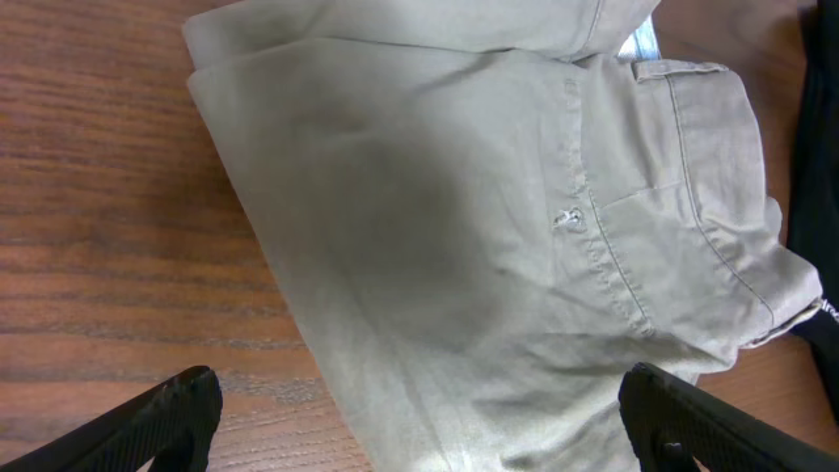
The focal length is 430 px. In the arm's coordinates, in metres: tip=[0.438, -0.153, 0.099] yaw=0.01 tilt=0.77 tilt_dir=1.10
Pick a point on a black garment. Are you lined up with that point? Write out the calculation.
Black garment: pixel (814, 222)
Spot straight below the gripper: (326, 357)
Offset right in the picture ~ 0.392 m
Offset up in the picture ~ 0.099 m
Picture right, in the arm's axes = (cos(yaw), sin(yaw)) = (cos(0.01), sin(0.01)) = (1.000, 0.010)
Picture up, in the arm's axes = (-sin(yaw), cos(yaw)) = (-0.010, 1.000)
Move = offset right * picture right + offset up * picture up = 0.392 * (1.000, 0.010) + 0.099 * (-0.010, 1.000) = (0.391, 0.103) m
New position = tip + move = (0.438, -0.153) + (0.391, 0.103) = (0.829, -0.050) m
Distance to move = sqrt(0.391**2 + 0.103**2) = 0.404 m
Lined up (within 0.02 m)? 0.404 >= 0.02, so no
